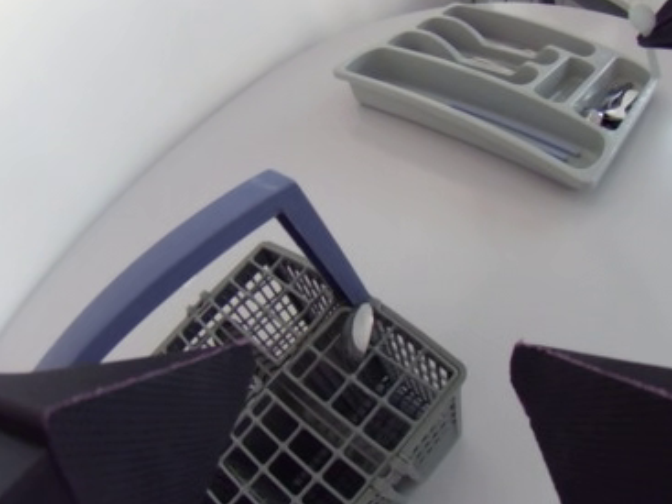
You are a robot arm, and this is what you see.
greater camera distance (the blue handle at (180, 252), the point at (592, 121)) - the point at (592, 121)
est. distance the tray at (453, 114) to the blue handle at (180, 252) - 0.356 meters
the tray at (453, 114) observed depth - 0.404 meters
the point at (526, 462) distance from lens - 0.233 meters
